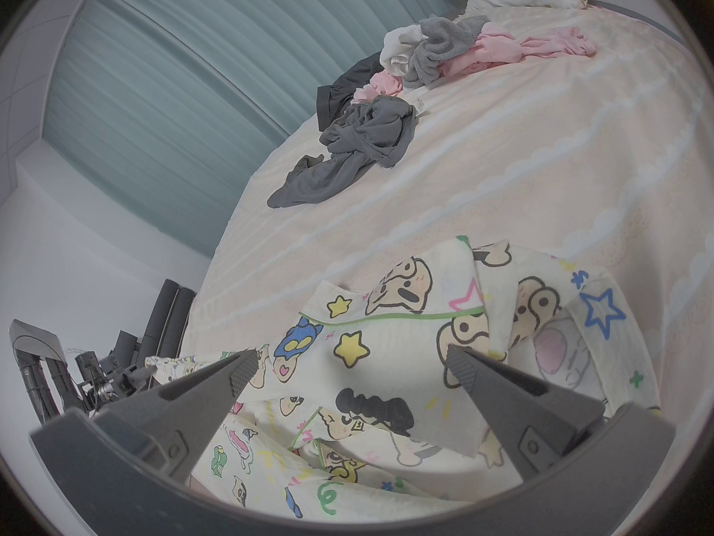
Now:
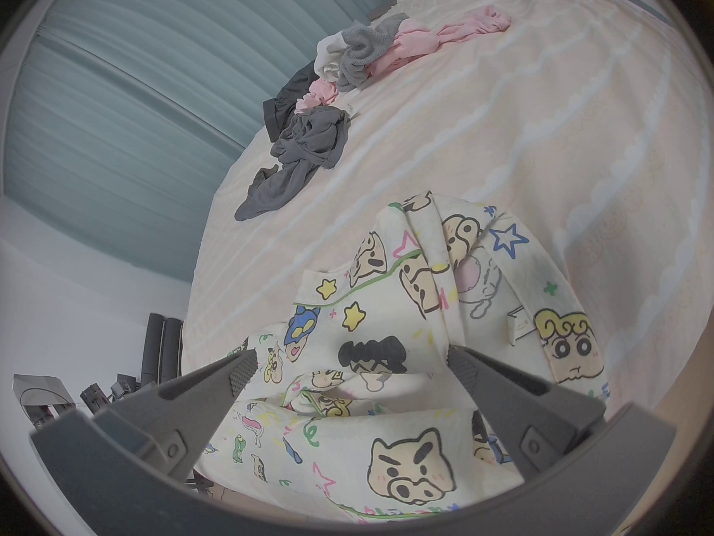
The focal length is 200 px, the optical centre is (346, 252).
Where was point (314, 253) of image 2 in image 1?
[356, 266]
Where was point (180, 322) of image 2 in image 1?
[193, 295]
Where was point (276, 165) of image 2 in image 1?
[323, 154]
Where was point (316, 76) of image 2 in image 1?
[380, 68]
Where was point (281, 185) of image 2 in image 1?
[327, 176]
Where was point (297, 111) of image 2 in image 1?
[355, 101]
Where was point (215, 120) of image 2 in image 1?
[264, 103]
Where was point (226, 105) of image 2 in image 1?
[277, 90]
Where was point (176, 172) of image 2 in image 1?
[218, 147]
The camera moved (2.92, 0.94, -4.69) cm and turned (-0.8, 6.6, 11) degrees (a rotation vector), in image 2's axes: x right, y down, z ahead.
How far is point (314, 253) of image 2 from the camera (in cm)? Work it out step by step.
Match in image 1: (356, 266)
Lens distortion: small
With the camera's turn undone = (356, 266) rotated by (0.8, -6.6, -11) degrees = (335, 263)
Disparity in x = 335 - 314 = 21 px
Pixels from centre = 335 - 346 = -11 px
Depth = (focal length * move right - pixels from centre * move ahead) / disparity = (200 * 2.92 - (-11) * (-4.69)) / 21 = (584 - 51.59) / 21 = 532.41 / 21 = 25.4 cm
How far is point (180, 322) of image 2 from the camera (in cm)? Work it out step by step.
Match in image 1: (193, 295)
Lens distortion: too large to triangulate
Depth ≈ 159.5 cm
